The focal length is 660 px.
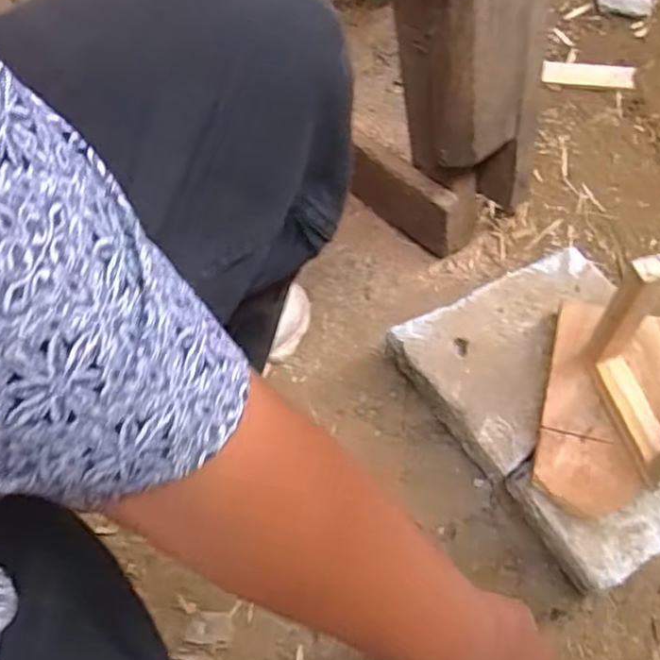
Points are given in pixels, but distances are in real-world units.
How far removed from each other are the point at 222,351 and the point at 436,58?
37.5cm

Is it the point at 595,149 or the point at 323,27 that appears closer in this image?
the point at 323,27

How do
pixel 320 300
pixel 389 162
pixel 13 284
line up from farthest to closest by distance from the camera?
pixel 320 300
pixel 389 162
pixel 13 284

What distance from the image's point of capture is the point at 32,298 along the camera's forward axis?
19.5 cm

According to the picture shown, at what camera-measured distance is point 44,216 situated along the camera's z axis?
19.6 cm

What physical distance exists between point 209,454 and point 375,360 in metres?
0.461

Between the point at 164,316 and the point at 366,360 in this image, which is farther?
the point at 366,360

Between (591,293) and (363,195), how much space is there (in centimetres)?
29.1

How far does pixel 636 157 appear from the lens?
0.791m

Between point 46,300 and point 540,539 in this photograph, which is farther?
point 540,539

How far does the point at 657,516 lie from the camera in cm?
52.0

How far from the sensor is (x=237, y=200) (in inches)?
13.59

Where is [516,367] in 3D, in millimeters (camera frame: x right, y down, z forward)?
(171, 34, 592)

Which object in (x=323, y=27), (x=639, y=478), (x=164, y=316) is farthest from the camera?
(x=639, y=478)

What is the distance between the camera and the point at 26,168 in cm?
19.2

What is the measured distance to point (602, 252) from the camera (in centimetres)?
72.9

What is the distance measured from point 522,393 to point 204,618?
33.5cm

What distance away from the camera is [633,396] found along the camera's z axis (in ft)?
1.715

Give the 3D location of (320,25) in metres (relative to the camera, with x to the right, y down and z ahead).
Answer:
(-0.005, -0.159, 0.331)

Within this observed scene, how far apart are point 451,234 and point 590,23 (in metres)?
0.498

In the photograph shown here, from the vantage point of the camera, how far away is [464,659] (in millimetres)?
351

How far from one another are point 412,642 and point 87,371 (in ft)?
0.714

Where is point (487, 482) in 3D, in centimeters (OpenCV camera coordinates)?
(15.0, 14.2, 62.5)
